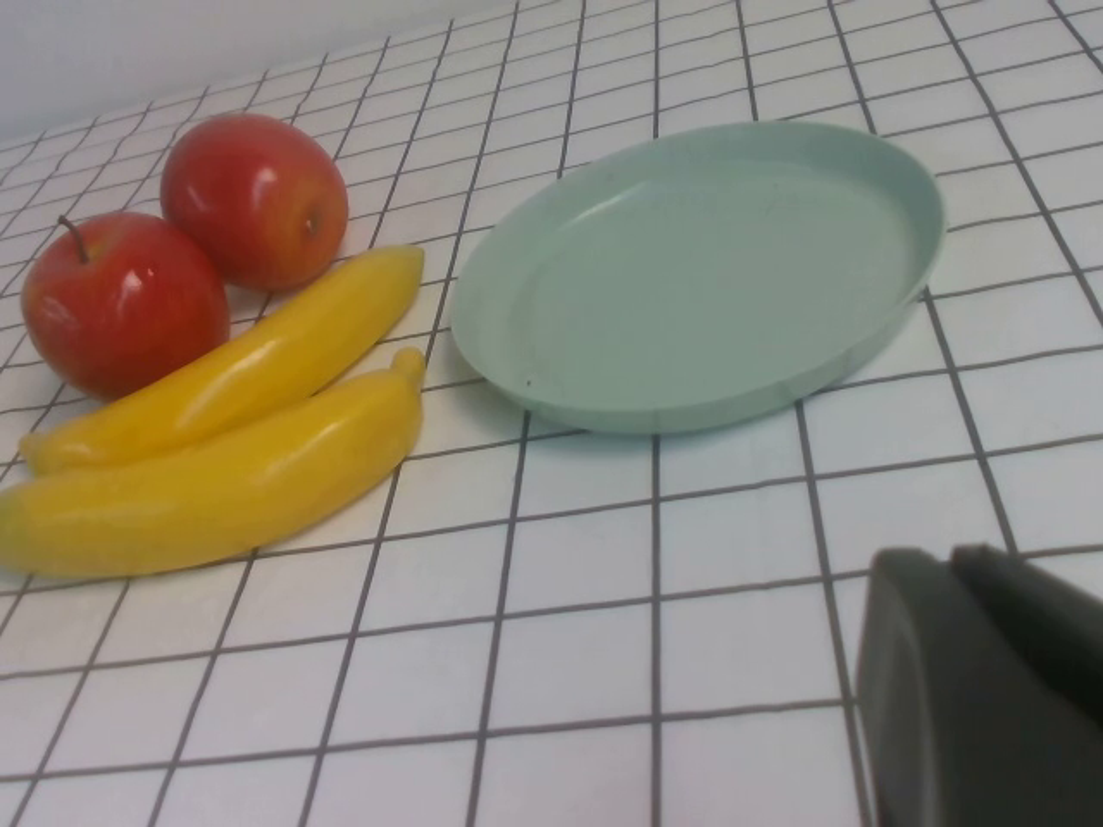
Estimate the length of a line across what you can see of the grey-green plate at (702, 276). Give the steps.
True size ≈ 18.3 cm
Edge pixels: (456, 341), (944, 219)
Apparent size = √((944 - 456)² + (341 - 219)²) = 503 px
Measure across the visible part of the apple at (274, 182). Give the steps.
True size ≈ 7.1 cm
Edge pixels: (203, 251), (315, 143)
Apparent size = √((315 - 203)² + (251 - 143)²) = 156 px
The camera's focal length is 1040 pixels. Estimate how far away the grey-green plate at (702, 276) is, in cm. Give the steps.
Depth = focal length × true size / apparent size = 1040 × 18.3 / 503 = 37.8 cm
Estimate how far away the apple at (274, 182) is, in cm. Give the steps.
Depth = focal length × true size / apparent size = 1040 × 7.1 / 156 = 47.3 cm
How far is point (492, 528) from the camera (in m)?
0.347
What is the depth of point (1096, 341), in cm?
32.8
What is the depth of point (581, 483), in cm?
35.0
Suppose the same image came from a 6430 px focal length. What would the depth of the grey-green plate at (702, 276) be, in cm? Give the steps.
Depth = focal length × true size / apparent size = 6430 × 18.3 / 503 = 233.9 cm
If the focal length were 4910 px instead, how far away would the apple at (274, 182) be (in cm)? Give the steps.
Depth = focal length × true size / apparent size = 4910 × 7.1 / 156 = 223.5 cm
